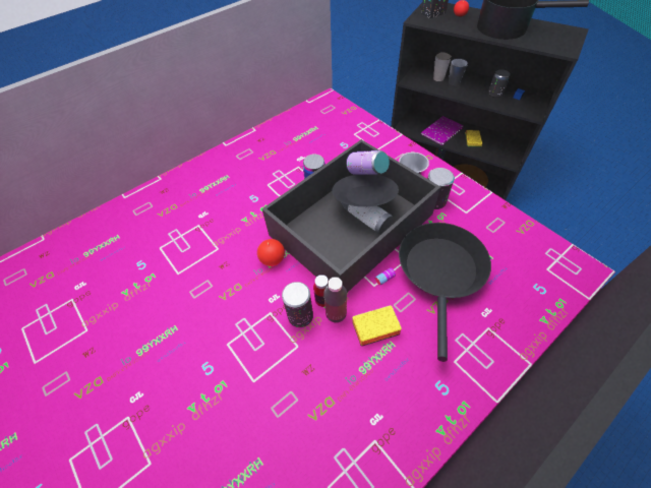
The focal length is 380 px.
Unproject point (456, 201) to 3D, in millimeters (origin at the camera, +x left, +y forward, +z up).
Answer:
(-407, 1170, 131)

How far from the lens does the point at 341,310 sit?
900mm

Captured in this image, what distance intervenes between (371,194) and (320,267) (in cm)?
28.5

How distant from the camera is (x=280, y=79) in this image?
4.499 feet

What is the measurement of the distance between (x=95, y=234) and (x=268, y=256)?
22.57 inches

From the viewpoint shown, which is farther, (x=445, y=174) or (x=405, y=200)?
(x=405, y=200)

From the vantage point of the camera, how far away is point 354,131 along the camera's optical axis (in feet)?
4.555

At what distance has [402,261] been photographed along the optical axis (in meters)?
1.008

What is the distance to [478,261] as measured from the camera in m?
1.021

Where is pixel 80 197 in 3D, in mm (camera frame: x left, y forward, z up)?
(756, 1161, 143)

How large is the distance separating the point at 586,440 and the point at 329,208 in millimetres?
923

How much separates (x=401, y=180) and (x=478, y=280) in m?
0.369

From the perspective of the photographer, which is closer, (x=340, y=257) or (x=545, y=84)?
(x=340, y=257)

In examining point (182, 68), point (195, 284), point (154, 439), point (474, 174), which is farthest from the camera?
point (474, 174)

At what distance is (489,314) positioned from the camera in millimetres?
947

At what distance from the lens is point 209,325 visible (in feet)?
3.144

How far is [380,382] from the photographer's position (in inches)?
33.85
